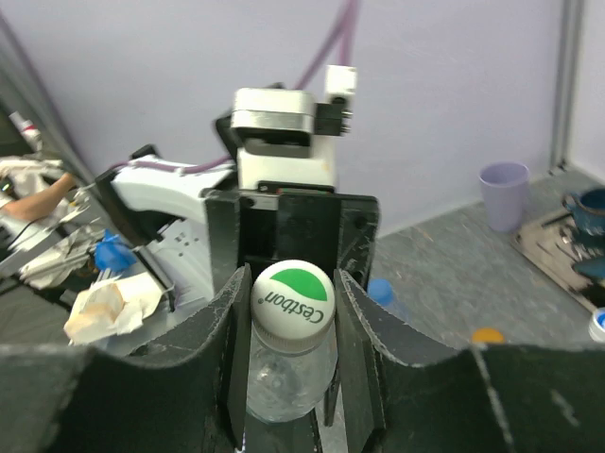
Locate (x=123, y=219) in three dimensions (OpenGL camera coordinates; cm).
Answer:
(-23.1, 1.0, -47.8)

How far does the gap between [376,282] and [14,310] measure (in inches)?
128.22

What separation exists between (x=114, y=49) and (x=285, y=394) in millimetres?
690

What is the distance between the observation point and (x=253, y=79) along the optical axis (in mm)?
703

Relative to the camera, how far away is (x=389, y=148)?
829 mm

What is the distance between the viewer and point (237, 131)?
0.194 meters

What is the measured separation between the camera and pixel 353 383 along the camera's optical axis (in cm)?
10.0

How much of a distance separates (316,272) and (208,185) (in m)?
0.273

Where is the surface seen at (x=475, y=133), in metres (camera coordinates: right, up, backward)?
(0.398, 0.214, -0.839)

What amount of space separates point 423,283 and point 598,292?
27.5 centimetres

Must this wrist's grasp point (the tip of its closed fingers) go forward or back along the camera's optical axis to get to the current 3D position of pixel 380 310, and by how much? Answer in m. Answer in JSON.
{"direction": "back", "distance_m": 0.048}

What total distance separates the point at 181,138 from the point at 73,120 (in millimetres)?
198

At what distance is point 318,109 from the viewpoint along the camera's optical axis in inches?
7.56

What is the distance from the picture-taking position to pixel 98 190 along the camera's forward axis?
46.3 cm

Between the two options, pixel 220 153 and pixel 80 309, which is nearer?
pixel 220 153

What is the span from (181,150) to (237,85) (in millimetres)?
177

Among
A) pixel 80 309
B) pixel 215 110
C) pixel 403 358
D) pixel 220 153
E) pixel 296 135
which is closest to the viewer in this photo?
pixel 403 358

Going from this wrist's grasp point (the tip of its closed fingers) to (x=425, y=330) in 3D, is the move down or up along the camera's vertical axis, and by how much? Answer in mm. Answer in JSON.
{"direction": "down", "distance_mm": 161}

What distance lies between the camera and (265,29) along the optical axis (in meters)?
0.661

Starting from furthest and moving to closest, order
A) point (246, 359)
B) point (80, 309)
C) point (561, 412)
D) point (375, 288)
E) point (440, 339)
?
point (80, 309)
point (440, 339)
point (375, 288)
point (246, 359)
point (561, 412)

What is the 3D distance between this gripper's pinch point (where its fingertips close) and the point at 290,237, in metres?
0.083

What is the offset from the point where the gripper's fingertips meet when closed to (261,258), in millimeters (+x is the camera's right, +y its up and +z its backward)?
(-24, 0, -96)

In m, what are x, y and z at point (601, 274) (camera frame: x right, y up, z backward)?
(0.483, -0.075, -0.586)

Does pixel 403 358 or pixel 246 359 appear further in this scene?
pixel 246 359

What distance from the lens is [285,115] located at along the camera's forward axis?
0.607 ft

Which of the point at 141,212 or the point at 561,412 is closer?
the point at 561,412

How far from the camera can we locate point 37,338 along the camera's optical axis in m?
2.390
